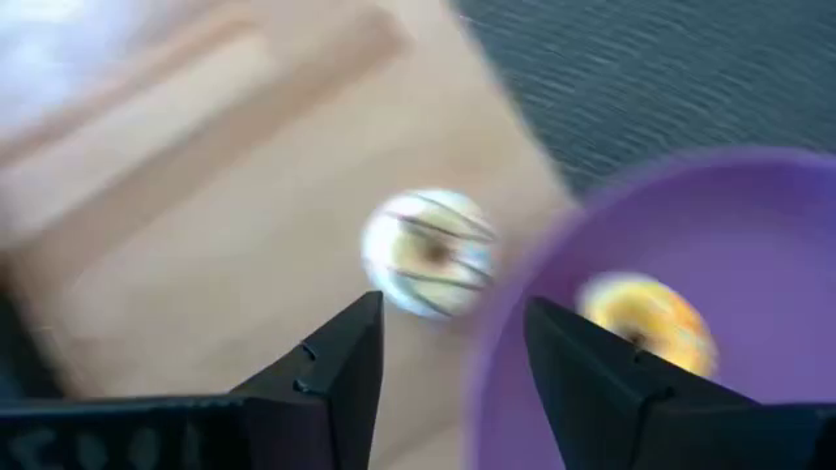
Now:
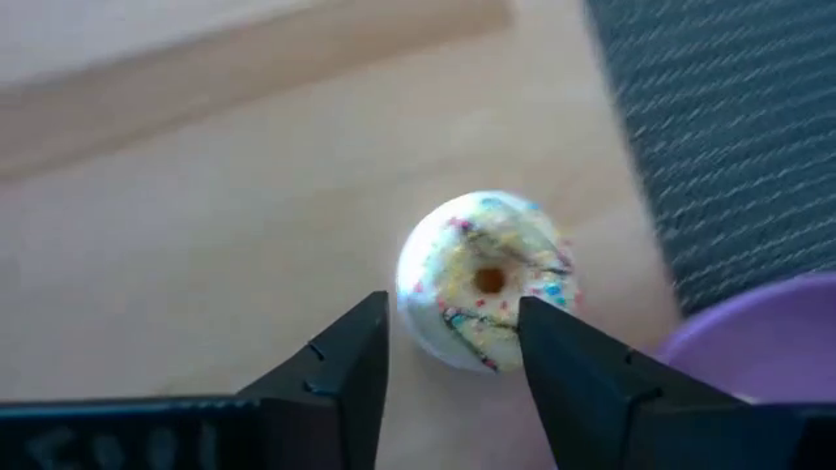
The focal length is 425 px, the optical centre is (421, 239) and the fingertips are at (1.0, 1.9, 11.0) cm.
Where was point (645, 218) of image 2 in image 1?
[538, 153]
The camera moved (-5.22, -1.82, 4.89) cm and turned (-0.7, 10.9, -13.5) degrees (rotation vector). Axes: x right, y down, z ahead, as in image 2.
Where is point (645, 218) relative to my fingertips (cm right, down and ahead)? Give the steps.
In image 1: (538, 153)
Lens distortion: small
Corrected for the turn = (538, 153) rotated by (0.7, -10.9, 13.5) degrees = (472, 170)
Disparity in x = 472 - 645 = -173 px
Pixels from centre = 472 - 421 = 51 px
Depth = (focal length * move right - pixels from centre * move ahead) / disparity = (425 * (-5.22) - 51 * 4.89) / (-173) = (-2218.5 - 249.39) / (-173) = -2467.89 / (-173) = 14.3 cm
Right of the camera = (x - centre x) * depth / focal length = (645 - 421) * 14.3 / 425 = 7.5 cm
Down from the camera = (y - centre y) * depth / focal length = (218 - 239) * 14.3 / 425 = -0.7 cm
Offset = (right, down, depth) - fingertips = (7.5, -0.7, 14.3) - (1.0, 1.9, 11.0) = (6.5, -2.6, 3.3) cm
Would the fingertips close on that exact spot? no
